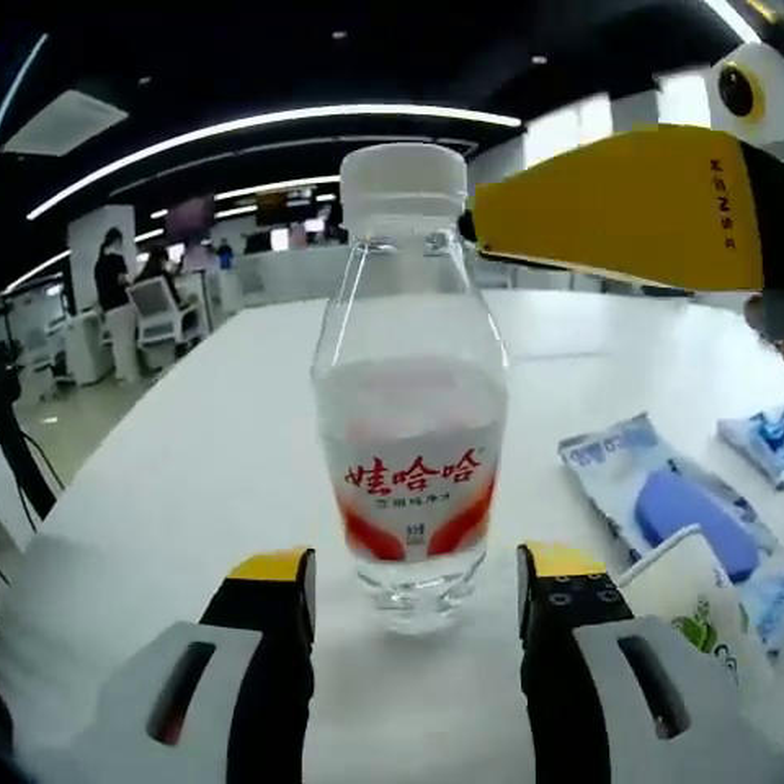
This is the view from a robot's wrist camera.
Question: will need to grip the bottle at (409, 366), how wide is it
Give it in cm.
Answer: 4.7 cm.

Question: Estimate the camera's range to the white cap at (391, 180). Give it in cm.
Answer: 6.4 cm.

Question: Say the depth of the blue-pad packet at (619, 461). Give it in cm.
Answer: 21.5 cm.

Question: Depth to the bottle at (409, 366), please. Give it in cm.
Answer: 7.4 cm.

